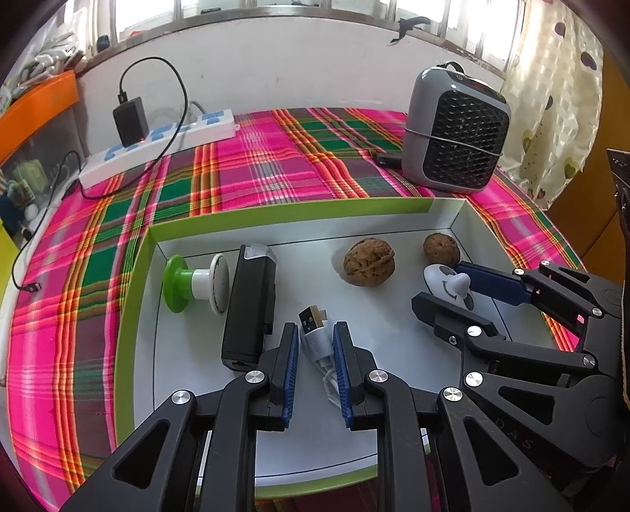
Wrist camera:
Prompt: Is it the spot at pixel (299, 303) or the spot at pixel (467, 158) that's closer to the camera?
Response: The spot at pixel (299, 303).

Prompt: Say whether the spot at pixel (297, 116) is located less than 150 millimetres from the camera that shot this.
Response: No.

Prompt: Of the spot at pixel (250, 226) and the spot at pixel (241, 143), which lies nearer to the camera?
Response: The spot at pixel (250, 226).

